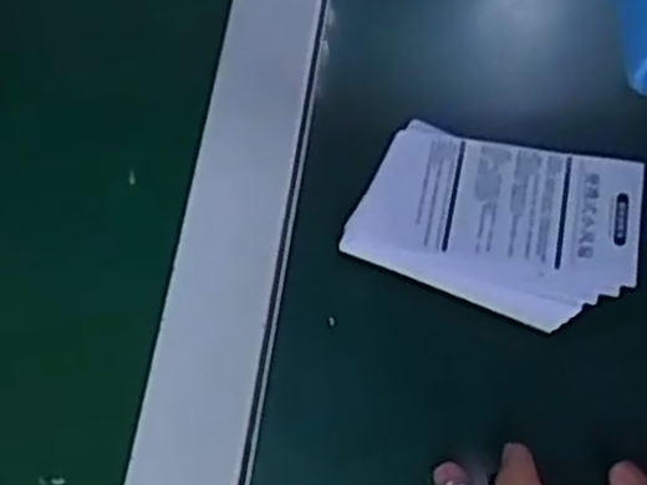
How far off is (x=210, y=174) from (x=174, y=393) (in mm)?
95

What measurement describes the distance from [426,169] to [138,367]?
0.486ft

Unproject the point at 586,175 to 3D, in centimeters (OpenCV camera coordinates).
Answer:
(9.8, -2.4, 36.9)

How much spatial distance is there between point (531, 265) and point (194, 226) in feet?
0.430

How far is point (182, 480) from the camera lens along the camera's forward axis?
0.335 m

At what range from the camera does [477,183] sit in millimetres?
369

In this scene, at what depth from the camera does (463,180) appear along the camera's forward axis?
37.0 cm

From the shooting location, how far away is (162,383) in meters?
0.349

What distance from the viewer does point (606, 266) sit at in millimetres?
345

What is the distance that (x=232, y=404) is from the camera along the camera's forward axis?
0.348m

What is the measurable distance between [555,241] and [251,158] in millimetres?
124

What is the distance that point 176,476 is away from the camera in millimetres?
336

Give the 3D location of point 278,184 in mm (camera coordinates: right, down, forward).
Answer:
(-18, -22, 385)

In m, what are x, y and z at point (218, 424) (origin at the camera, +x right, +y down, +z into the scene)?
(-0.038, 0.066, 0.345)

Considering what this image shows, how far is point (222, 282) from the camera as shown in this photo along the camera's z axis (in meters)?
0.369

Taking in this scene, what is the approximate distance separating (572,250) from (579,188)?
2.8cm

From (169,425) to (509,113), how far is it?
0.191m

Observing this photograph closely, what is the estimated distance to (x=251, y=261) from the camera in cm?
37.2
